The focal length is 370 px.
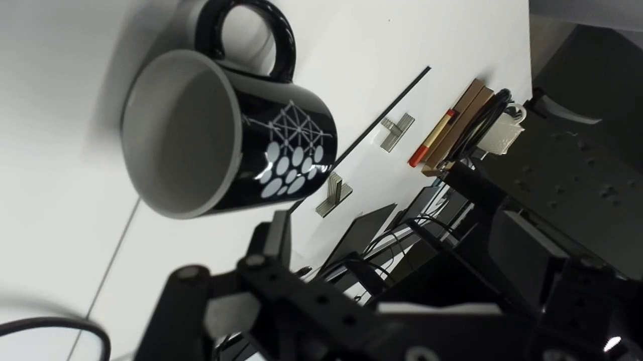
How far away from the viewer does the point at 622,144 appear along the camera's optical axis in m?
3.887

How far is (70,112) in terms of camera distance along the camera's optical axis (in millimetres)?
182

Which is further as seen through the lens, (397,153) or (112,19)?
(397,153)

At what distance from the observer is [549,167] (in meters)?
2.982

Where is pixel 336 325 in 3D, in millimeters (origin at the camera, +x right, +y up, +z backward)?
(3, -32, -83)

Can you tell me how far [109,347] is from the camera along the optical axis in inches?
13.10

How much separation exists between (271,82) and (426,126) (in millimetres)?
543

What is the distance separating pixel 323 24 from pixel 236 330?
235mm

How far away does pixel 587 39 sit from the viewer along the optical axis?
13.177 feet

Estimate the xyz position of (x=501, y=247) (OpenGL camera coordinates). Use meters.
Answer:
(0.075, -0.028, -0.153)

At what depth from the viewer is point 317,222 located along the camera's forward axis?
56.6 cm

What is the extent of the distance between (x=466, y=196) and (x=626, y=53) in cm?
414.7

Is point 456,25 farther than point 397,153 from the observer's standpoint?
No

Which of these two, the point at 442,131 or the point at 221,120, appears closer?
the point at 221,120

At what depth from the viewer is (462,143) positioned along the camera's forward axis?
0.763 m

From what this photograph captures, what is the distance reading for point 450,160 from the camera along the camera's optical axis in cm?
81.6

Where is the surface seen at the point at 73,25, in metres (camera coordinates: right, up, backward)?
(-0.107, 0.068, -0.160)

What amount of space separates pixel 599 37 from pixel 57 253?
513.7 centimetres

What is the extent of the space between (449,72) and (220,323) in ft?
1.837

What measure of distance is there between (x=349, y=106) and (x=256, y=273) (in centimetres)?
31.2

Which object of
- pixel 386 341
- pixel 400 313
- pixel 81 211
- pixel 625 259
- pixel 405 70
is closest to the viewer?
pixel 386 341

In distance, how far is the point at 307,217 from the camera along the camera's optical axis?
1.701 feet

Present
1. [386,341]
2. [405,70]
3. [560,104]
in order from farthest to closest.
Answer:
[560,104], [405,70], [386,341]
